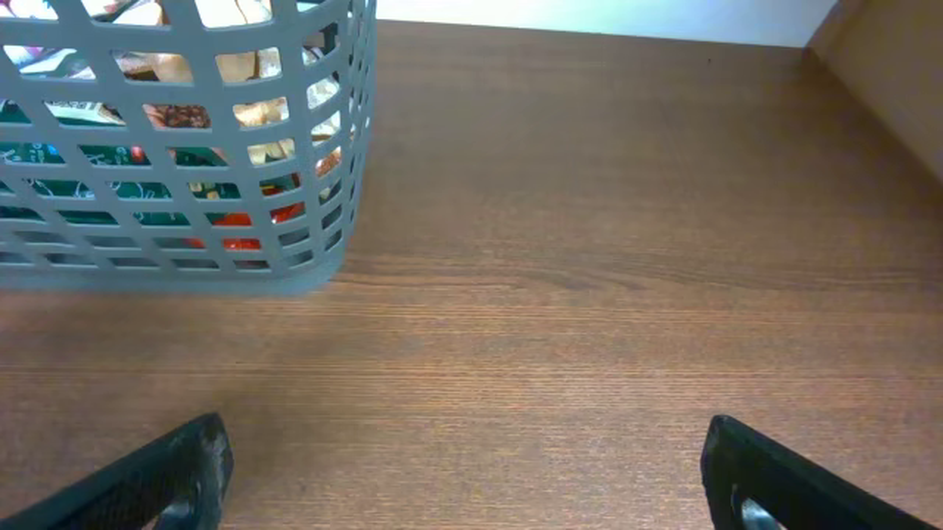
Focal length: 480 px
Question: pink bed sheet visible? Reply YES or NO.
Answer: NO

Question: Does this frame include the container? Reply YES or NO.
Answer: YES

